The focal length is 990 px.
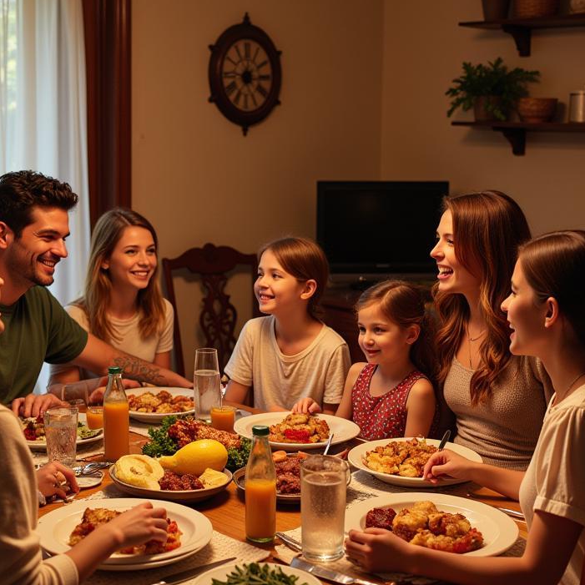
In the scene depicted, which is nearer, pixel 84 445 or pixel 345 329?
pixel 84 445

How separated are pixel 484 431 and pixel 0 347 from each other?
1280mm

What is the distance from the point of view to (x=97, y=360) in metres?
2.95

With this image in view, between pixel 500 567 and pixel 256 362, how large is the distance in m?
1.53

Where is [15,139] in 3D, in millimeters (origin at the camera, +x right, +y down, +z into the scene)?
(-1108, -611, 3916)

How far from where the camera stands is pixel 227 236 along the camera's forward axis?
472cm

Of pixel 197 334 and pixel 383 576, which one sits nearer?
pixel 383 576

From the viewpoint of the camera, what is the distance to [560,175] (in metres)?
4.58

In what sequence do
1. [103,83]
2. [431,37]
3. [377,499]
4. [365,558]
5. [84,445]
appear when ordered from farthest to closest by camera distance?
[431,37] → [103,83] → [84,445] → [377,499] → [365,558]

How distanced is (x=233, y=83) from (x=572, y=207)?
1.64 m

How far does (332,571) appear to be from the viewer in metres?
1.60

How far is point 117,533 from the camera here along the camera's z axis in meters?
1.55

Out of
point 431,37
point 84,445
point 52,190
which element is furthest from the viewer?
point 431,37

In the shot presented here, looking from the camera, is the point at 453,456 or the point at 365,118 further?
the point at 365,118

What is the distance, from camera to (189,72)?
14.6 feet

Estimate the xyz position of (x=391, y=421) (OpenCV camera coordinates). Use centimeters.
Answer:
(24, 32, 247)

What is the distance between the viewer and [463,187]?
4.97 m

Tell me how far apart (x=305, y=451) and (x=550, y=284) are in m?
0.72

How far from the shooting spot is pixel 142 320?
3304 mm

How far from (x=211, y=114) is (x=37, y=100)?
0.89m

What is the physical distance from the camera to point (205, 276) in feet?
15.0

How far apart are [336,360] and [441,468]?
3.23 ft

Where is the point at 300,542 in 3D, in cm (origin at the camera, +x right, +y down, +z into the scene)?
(1, 43, 172)
